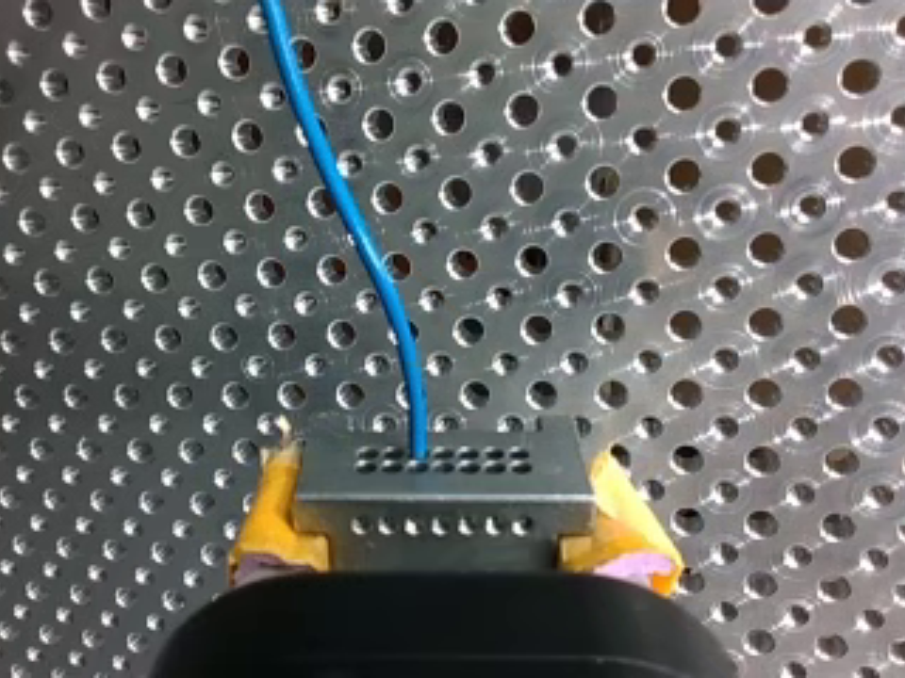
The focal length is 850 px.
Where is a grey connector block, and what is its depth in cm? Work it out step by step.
Position in the image: (473, 509)
Opposite edges: (298, 495), (592, 495)
Apparent size = 592 - 298 = 294 px
Real size ≈ 4.3 cm
Distance = focal length · real size / apparent size = 850 · 4.3 / 294 = 12.4 cm
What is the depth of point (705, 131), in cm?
21.5
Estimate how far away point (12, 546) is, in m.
0.325
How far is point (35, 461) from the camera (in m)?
0.308
